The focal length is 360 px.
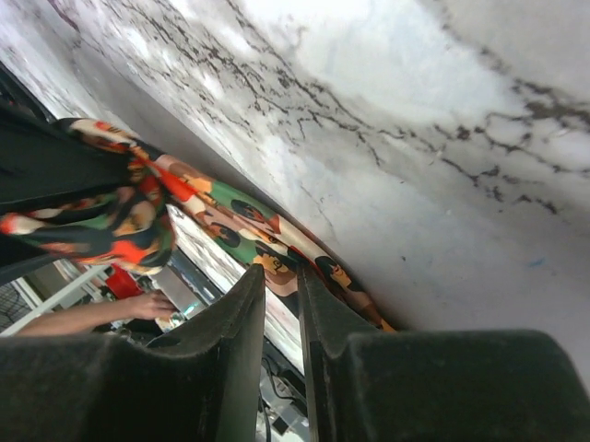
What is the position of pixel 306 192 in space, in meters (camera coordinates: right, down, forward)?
(0.003, -0.009, 0.114)

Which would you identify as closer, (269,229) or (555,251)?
(555,251)

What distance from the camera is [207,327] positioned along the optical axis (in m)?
0.083

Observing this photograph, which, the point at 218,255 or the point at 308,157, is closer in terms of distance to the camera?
the point at 308,157

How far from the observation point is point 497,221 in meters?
0.070

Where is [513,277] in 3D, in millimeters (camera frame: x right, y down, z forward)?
(46, 12, 76)

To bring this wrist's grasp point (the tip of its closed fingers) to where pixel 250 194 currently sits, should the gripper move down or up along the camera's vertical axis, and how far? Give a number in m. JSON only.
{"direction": "up", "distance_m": 0.031}

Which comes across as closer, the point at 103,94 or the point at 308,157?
the point at 308,157

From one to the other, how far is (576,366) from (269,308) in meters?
0.186

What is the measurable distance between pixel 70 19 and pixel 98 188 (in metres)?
0.083

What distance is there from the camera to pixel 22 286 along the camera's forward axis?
74.05 inches

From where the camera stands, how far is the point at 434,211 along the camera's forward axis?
8.0 centimetres

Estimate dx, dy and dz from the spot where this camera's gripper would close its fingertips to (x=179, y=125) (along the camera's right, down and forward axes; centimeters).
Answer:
(-4.4, -6.1, 0.3)

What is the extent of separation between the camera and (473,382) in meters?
0.031

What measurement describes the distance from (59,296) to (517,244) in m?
2.236

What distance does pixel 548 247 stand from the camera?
0.066 m

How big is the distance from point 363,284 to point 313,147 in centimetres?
5.5

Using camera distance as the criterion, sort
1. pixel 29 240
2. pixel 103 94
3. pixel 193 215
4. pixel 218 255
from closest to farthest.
pixel 29 240 → pixel 193 215 → pixel 103 94 → pixel 218 255

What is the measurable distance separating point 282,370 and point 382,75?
0.346 meters

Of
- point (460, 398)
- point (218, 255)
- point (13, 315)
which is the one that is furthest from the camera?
point (13, 315)

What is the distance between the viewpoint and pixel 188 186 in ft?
0.500

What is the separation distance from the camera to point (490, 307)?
0.287 ft

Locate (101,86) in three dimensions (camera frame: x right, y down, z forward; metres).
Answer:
(-0.105, -0.074, 0.192)

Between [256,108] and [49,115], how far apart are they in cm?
39.7

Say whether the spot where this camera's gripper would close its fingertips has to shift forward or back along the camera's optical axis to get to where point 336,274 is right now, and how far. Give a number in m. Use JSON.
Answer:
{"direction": "back", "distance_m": 0.021}

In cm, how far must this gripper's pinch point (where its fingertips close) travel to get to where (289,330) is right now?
11.0

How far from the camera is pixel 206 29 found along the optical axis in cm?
9.6
